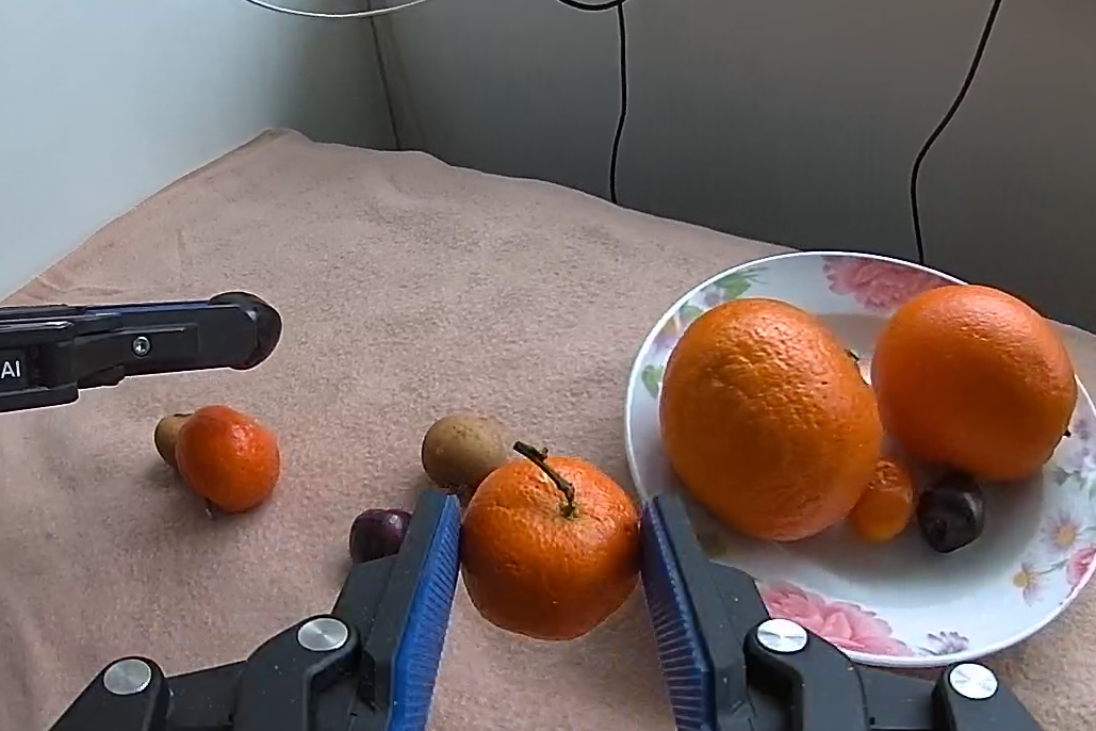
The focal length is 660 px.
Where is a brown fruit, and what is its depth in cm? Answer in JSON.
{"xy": [460, 448], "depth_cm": 21.5}
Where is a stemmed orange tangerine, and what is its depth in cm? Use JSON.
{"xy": [551, 552], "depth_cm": 11.1}
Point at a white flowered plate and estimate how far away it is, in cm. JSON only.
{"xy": [1062, 579], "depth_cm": 13.9}
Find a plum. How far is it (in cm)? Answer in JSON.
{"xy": [377, 531], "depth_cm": 19.7}
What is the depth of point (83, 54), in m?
0.342
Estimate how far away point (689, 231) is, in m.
0.339
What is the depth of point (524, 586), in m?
0.110
